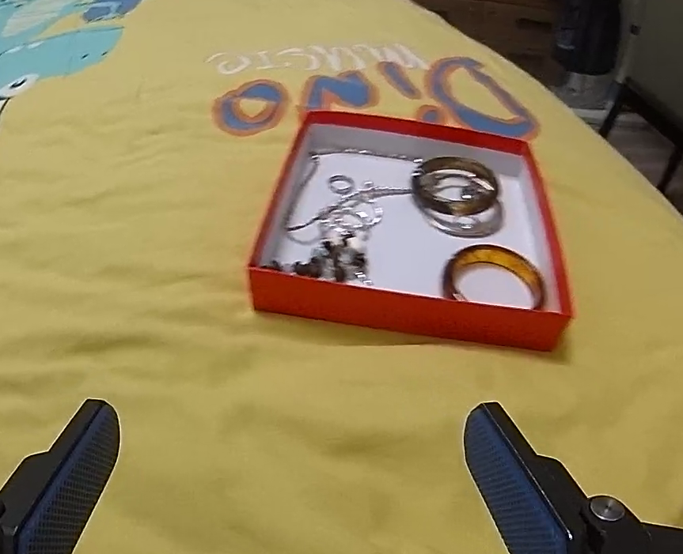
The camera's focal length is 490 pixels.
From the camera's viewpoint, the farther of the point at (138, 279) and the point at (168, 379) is the point at (138, 279).
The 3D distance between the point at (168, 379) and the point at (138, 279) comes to 8.6cm.
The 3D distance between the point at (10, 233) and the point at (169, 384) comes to 21.9cm.
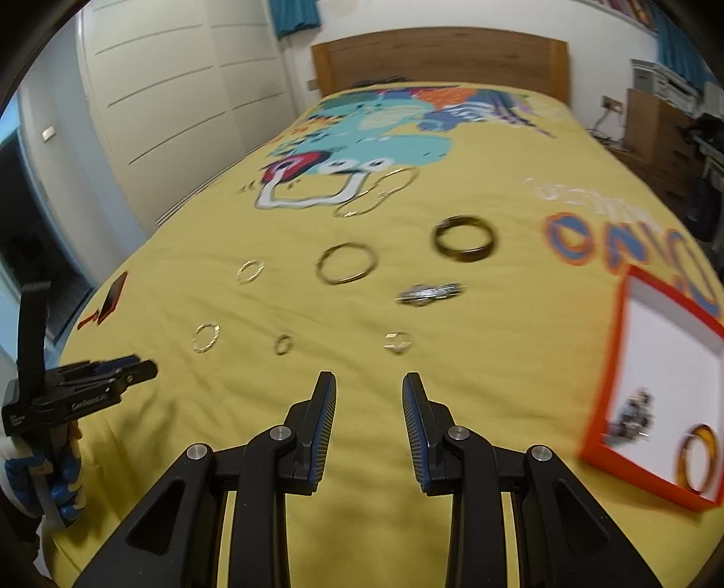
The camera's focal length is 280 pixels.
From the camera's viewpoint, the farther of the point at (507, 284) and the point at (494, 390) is the point at (507, 284).
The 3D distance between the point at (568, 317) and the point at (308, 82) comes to 208.8cm.
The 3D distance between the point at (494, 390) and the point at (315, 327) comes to 16.9cm.
